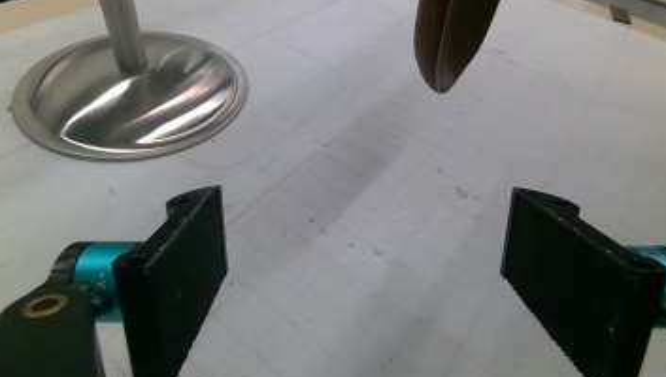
What depth would a depth sensor at the camera report for pixel (100, 74) (centimeters)? It's 26.9 centimeters away.
Pixel (446, 131) and pixel (629, 340): which is further from the camera? My answer is pixel (446, 131).
Say which is more distant from the camera: pixel (602, 163) or pixel (189, 332). Pixel (602, 163) is more distant.
What distance is there between pixel (629, 340) and pixel (446, 131) (centimeters)? Just about 23.3 centimeters.
Which has the larger distance to the camera, pixel (566, 376) or pixel (485, 164)? Pixel (485, 164) is farther.
Estimate how far pixel (566, 376) lies from pixel (100, 74) in the physical scene. [centimeters] Around 31.7 centimeters.
Pixel (602, 163) is how far from pixel (189, 332) (centimeters)? 30.5 centimeters
